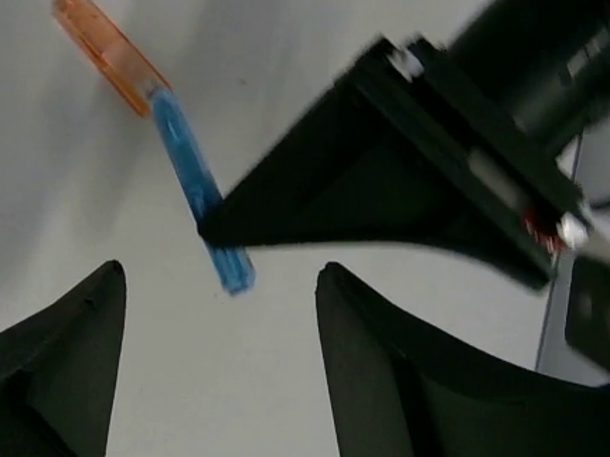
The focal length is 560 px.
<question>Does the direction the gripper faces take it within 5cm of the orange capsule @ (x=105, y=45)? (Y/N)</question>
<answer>N.</answer>
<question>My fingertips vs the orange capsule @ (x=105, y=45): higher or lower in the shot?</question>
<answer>Lower.</answer>
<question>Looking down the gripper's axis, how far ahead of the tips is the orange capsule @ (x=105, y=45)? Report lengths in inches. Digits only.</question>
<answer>7.7</answer>
